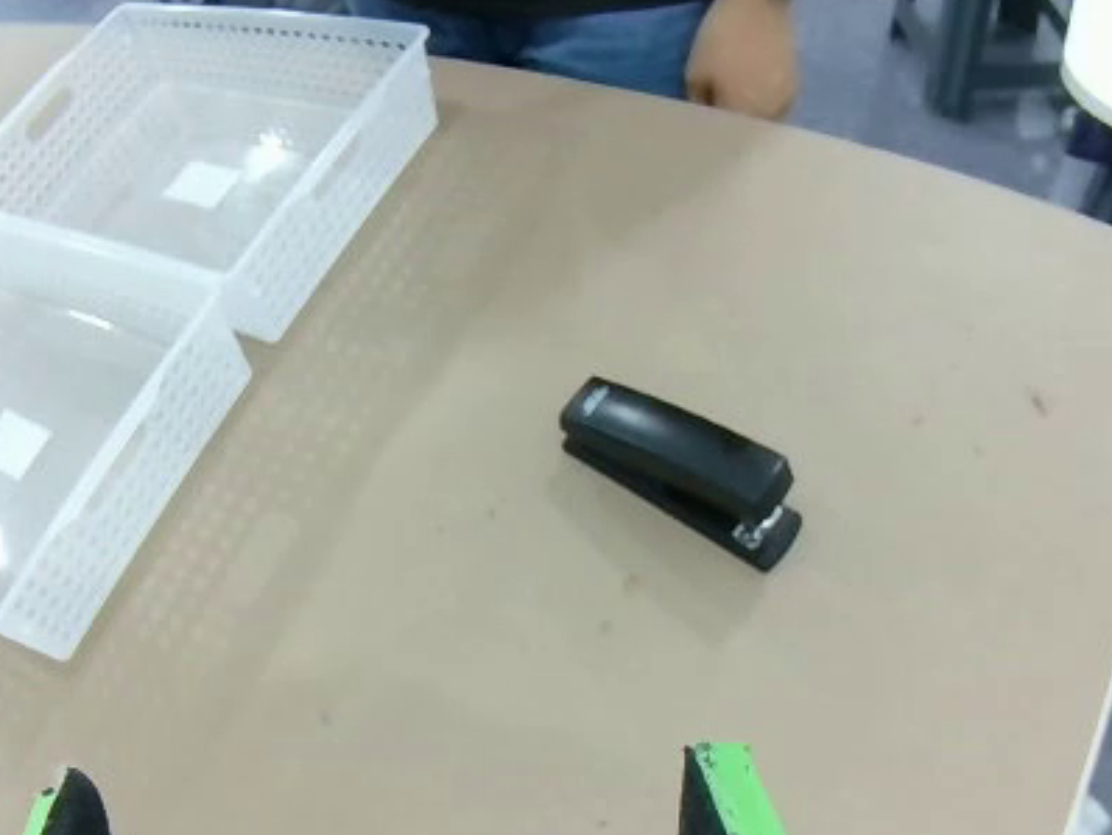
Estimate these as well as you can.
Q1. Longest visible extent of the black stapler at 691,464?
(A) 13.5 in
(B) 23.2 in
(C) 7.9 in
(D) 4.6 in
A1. D

